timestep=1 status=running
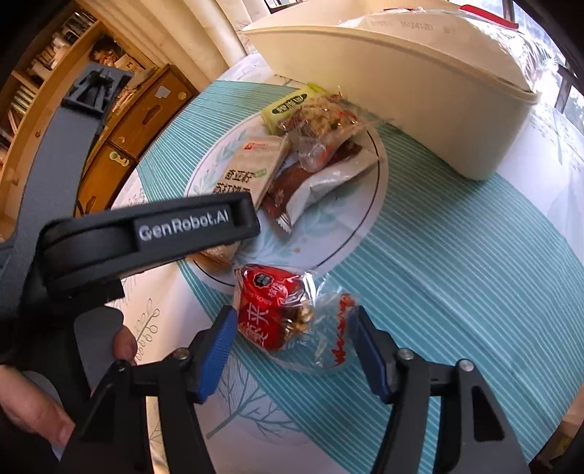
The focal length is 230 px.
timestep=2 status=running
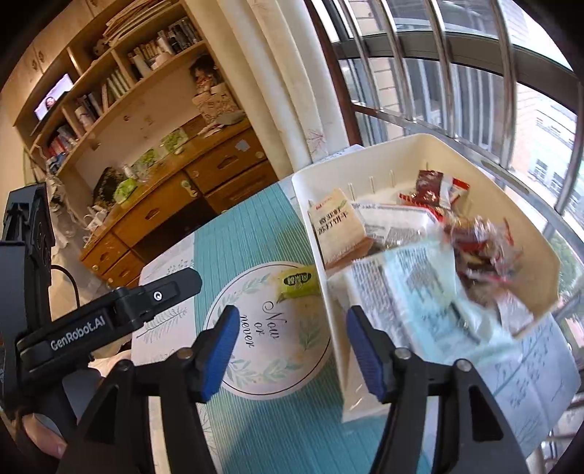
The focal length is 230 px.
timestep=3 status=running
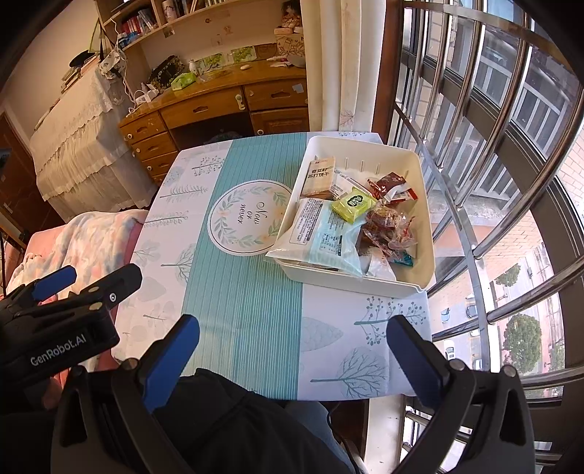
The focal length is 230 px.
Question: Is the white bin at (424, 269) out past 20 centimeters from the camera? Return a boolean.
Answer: True

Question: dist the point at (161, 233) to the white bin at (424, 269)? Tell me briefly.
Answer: The distance is about 56.7 centimeters.

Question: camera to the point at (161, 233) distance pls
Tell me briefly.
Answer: About 48.1 centimeters from the camera.

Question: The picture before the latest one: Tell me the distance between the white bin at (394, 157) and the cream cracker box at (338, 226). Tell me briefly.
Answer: It comes to 17.2 centimeters.

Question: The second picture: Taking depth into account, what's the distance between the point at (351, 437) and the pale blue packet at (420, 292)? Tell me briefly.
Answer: Close to 16.3 centimeters.

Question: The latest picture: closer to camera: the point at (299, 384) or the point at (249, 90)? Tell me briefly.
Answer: The point at (299, 384) is the nearer one.

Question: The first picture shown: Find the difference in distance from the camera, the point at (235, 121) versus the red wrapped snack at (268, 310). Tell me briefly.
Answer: The gap is 12.6 centimeters.

